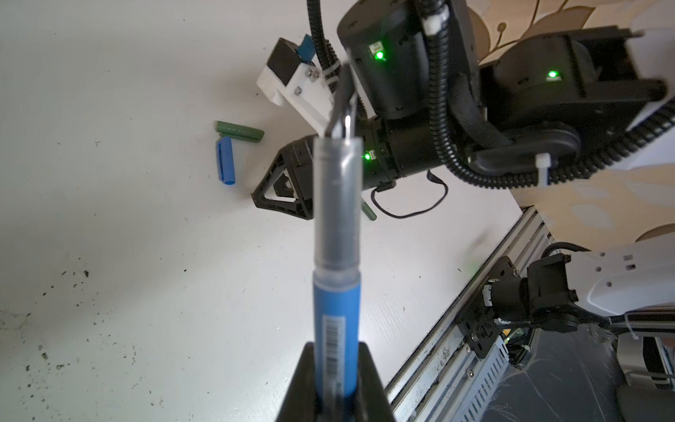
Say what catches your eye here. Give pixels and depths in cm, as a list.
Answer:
- blue pen cap (225, 161): 31.3 cm
- green pen cap (238, 131): 33.2 cm

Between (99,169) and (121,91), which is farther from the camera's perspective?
(121,91)

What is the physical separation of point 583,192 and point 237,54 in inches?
28.84

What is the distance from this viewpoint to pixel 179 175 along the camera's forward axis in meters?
0.294

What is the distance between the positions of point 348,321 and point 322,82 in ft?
0.727

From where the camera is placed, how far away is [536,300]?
0.360 metres

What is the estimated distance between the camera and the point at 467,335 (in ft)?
1.330

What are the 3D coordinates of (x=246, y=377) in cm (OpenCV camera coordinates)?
(-9.3, 15.9, 26.6)

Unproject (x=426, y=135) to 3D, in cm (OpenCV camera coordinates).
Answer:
(6.4, -5.1, 18.7)

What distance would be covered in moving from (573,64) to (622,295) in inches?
10.88

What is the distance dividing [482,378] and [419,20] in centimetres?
46.2

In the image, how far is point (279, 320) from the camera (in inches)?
11.64

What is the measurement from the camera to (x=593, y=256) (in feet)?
1.026

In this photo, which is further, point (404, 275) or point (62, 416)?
point (404, 275)

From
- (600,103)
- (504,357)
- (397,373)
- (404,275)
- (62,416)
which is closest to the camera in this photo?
(600,103)

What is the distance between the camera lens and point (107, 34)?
30.5cm

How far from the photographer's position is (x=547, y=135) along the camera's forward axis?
0.144 metres

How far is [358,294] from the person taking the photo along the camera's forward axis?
6.3 cm
